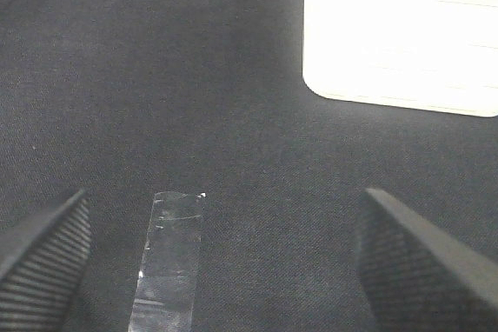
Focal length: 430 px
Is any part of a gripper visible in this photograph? Yes, parts of a gripper are visible at the lower left and lower right edges.
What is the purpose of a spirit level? A spirit level is used to check whether a surface is horizontal or vertical.
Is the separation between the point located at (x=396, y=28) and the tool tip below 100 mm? No
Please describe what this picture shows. The picture shows a dark, fabric-like surface with a clear, shiny strip lying between two ridged gripper fingers and part of a pale object with rounded corners at the upper right.
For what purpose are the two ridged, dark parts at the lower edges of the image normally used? Gripping and holding objects
